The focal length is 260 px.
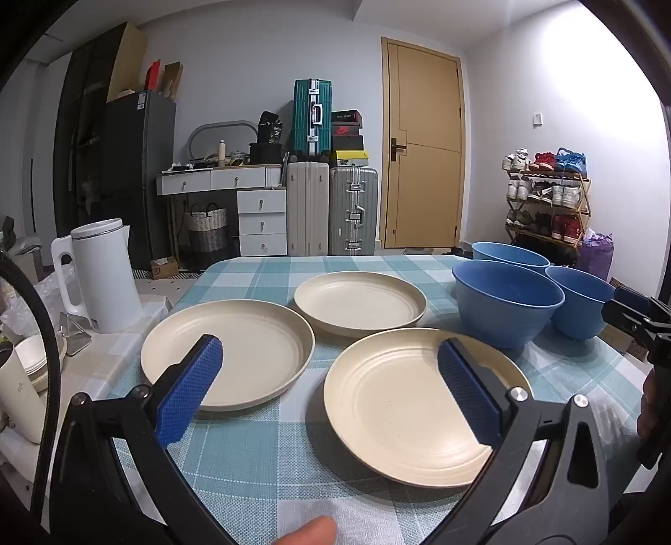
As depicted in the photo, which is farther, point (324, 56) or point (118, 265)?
point (324, 56)

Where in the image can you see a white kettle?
[104,277]

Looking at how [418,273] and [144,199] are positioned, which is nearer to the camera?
[418,273]

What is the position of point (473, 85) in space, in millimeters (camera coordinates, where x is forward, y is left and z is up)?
(2395, -1932, 2344)

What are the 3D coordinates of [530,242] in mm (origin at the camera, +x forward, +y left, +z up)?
(1769, -1814, 164)

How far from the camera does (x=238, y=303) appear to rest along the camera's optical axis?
1.321ft

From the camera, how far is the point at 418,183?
2.83 meters

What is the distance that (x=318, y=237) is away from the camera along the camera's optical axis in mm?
2243

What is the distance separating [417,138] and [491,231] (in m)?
1.41

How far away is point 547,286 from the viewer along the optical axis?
0.31 m

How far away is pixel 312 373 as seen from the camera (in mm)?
290

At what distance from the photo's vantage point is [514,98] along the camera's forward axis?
1.79 m

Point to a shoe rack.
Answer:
[549, 197]

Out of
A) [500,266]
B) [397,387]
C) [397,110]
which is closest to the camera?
[397,387]

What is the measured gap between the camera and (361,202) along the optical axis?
217.8 cm

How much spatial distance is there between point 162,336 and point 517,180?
2.52 metres

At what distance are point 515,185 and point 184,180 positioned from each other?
9.536 feet

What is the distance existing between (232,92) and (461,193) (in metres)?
3.00

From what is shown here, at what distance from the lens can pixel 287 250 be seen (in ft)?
7.39
